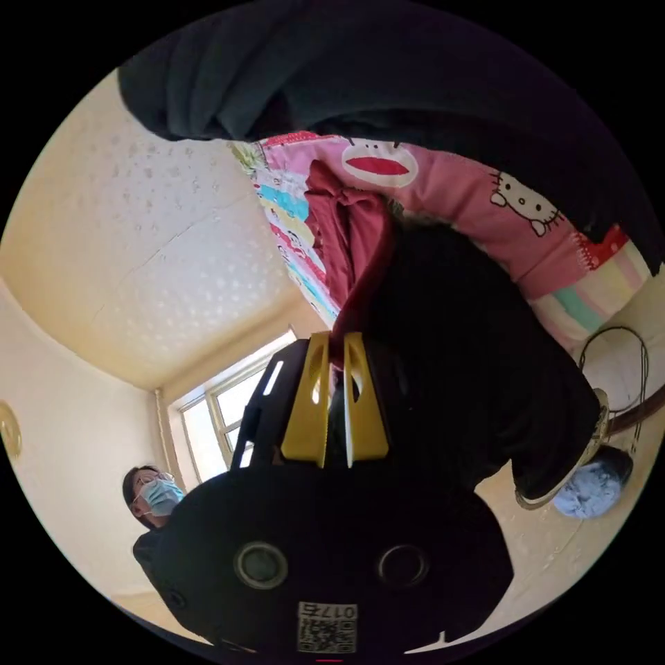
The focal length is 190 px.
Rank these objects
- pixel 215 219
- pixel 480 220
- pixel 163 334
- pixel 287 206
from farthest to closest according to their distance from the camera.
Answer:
pixel 163 334, pixel 215 219, pixel 287 206, pixel 480 220

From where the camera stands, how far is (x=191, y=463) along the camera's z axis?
1759mm

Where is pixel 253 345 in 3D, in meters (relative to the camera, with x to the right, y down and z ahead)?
(-0.872, 0.055, 2.069)

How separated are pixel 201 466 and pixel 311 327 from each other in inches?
87.21

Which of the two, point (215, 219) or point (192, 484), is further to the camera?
point (192, 484)

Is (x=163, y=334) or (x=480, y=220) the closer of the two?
(x=480, y=220)

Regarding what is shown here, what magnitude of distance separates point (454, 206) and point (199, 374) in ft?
8.598

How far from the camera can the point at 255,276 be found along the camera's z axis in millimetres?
1671

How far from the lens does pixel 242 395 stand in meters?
2.111

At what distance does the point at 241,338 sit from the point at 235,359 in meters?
0.265

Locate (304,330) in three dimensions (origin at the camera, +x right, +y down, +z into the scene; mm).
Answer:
(-277, -108, 2015)

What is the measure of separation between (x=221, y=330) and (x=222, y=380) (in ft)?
2.094

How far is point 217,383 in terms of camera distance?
2.099 metres

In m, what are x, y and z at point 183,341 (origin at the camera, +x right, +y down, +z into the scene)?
(-1.580, 0.008, 1.728)

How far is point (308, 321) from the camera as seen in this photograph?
204.6cm

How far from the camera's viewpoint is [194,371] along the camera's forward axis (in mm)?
2057

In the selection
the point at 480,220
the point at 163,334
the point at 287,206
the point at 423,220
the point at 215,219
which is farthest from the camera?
the point at 163,334

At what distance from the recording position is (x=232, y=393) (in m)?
2.149

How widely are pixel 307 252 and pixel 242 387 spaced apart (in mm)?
1871

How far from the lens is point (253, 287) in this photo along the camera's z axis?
175.2cm

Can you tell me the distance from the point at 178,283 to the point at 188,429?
1.953m

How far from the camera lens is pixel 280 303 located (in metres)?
2.106
